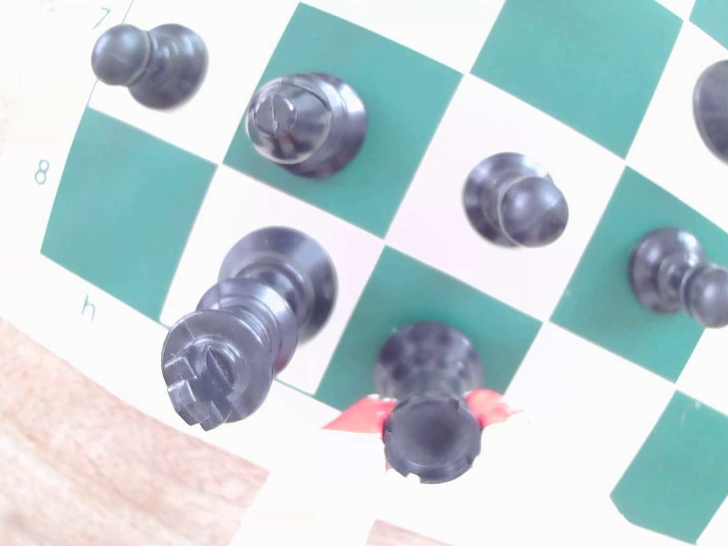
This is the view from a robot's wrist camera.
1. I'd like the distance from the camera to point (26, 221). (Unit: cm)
~12.9 centimeters
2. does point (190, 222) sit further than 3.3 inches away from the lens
yes
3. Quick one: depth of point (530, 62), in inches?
~4.6 inches
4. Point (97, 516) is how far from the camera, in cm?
~14.8 centimeters
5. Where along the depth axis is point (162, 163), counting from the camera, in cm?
~12.5 centimeters
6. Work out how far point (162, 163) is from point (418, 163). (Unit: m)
~0.054 meters
